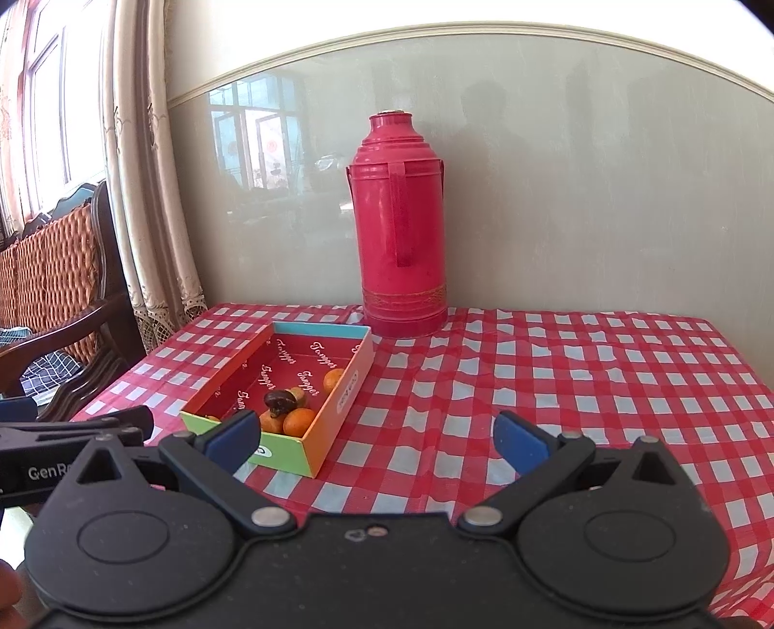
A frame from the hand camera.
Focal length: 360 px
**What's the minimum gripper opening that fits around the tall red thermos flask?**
approximately 0.135 m

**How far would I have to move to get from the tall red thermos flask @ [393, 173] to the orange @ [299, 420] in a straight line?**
approximately 0.328 m

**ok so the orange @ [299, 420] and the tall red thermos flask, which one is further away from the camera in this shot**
the tall red thermos flask

